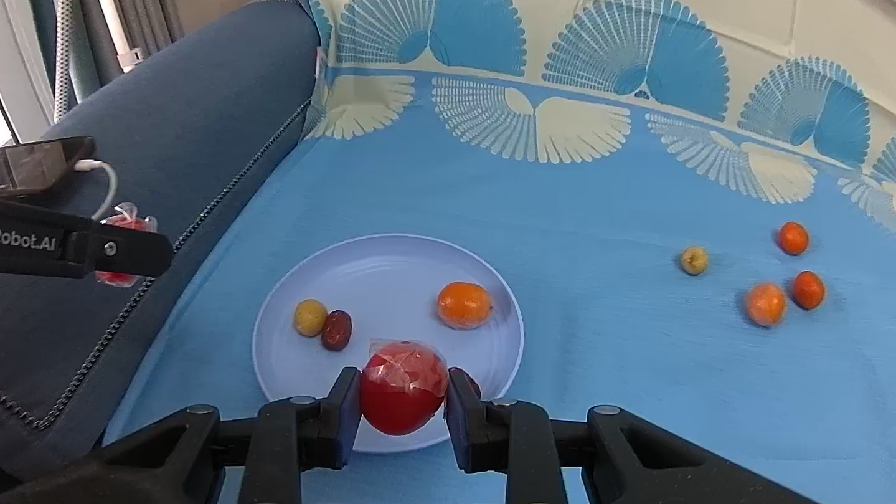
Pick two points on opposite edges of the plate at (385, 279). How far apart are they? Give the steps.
Real size ≈ 20.0 cm
Edge pixels: (257, 317), (521, 316)
Size in the image = √((521 - 257)² + (317 - 316)²) = 264 px
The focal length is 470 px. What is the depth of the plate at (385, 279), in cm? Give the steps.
Distance from the camera = focal length · real size / size in the image = 470 · 20.0 / 264 = 35.6 cm
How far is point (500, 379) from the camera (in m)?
0.307
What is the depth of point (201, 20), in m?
0.879
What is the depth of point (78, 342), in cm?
28.2
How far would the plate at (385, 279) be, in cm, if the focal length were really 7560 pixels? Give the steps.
Distance from the camera = focal length · real size / size in the image = 7560 · 20.0 / 264 = 572.7 cm
